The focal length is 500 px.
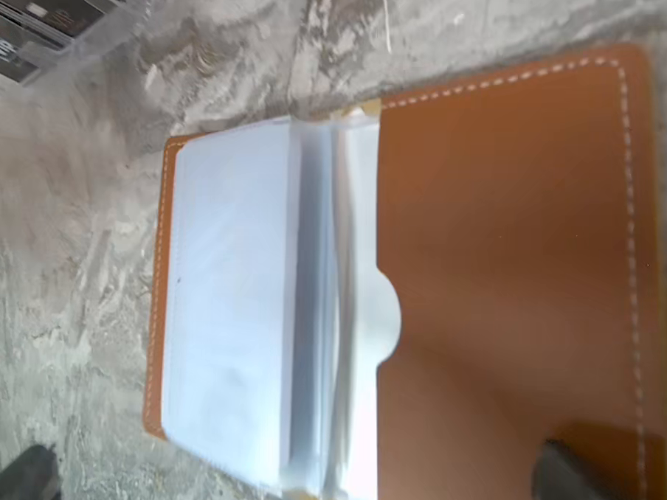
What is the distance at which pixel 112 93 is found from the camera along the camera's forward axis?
10.00 inches

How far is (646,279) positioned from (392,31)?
0.084m

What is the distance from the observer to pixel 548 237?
102 millimetres

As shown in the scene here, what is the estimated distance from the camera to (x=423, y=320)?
0.119 m

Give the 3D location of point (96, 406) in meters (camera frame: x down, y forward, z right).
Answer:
(0.070, 0.244, -0.117)

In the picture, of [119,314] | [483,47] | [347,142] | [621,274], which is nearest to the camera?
[621,274]

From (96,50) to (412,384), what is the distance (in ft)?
0.843

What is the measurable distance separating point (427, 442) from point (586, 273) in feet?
0.162

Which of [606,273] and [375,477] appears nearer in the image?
[606,273]

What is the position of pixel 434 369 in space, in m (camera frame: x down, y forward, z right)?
(0.024, 0.118, 0.022)

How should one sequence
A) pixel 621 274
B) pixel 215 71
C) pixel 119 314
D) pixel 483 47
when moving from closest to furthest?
pixel 621 274 < pixel 483 47 < pixel 215 71 < pixel 119 314

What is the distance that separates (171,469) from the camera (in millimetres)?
198

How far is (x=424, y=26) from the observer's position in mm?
128

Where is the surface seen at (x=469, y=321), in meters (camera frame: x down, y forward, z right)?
(0.014, 0.112, 0.029)

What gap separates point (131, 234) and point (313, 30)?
132mm

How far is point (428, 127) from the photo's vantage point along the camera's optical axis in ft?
0.396

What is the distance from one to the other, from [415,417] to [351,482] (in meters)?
0.027

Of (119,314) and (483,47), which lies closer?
(483,47)

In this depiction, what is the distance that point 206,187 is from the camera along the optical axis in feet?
0.554

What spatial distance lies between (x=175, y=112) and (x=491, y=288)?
0.157 metres

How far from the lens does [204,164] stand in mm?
170

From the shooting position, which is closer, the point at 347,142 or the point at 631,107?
the point at 631,107

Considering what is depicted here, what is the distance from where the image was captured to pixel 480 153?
0.366 ft
